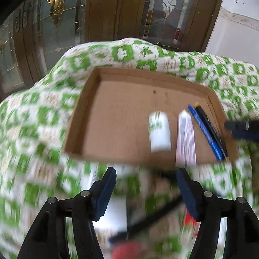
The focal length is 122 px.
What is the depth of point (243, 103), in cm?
25.5
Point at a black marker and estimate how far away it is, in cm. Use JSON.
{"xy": [211, 127], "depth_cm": 23.6}
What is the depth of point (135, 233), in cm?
12.9
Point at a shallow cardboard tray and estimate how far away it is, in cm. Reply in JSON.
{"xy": [116, 111], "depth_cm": 21.8}
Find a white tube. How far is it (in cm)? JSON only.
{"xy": [186, 137], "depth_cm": 20.9}
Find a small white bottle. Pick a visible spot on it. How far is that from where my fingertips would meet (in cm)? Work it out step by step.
Where the fingertips would meet: pixel (146, 169), depth ≈ 13.1 cm
Small white bottle: pixel (160, 131), depth ≈ 17.8 cm
Ahead = object depth − fingertip depth = 17.8 − 13.1 = 4.7 cm
Right of the fingertips ≈ 2.1 cm
Down from the fingertips ≈ -4.3 cm
Total distance = √(ahead² + right² + down²) = √(4.7² + 2.1² + (-4.3)²) = 6.7 cm
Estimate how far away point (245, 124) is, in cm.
12.7
